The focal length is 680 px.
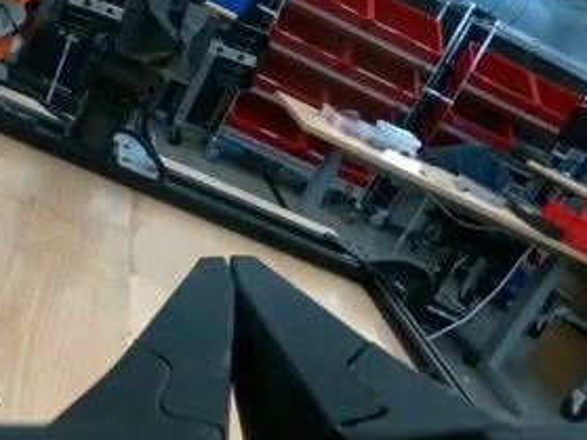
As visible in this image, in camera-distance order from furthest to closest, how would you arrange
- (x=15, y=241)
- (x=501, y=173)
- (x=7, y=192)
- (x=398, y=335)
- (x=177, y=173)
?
(x=501, y=173) > (x=177, y=173) > (x=398, y=335) > (x=7, y=192) > (x=15, y=241)

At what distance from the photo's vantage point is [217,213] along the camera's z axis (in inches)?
30.93

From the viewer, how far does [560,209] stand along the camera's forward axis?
3.118 metres

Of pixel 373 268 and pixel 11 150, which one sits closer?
pixel 11 150

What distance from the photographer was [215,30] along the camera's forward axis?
569 millimetres

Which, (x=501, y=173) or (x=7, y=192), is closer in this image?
(x=7, y=192)

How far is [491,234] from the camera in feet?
11.482

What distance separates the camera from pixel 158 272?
588 millimetres

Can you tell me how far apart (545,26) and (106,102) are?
5342 millimetres

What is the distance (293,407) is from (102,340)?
1.323ft

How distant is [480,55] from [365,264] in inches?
173.97

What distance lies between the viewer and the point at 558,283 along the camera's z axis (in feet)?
11.716

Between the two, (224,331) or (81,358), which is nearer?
(224,331)

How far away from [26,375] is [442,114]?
190.26 inches

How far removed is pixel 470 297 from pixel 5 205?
3554 millimetres

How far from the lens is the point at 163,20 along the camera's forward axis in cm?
52.7

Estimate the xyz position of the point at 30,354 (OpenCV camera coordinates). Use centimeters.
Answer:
(-15.7, 8.1, 39.2)

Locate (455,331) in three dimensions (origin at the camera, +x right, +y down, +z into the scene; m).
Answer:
(0.783, 0.552, 3.702)

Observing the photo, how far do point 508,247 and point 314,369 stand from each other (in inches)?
140.16

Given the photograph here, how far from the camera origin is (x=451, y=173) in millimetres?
3444

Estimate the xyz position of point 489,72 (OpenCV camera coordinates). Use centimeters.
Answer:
(132.8, -104.0, 502.2)

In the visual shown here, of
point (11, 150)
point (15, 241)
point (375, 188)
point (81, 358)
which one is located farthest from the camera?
point (375, 188)

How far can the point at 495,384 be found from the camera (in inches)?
135.85
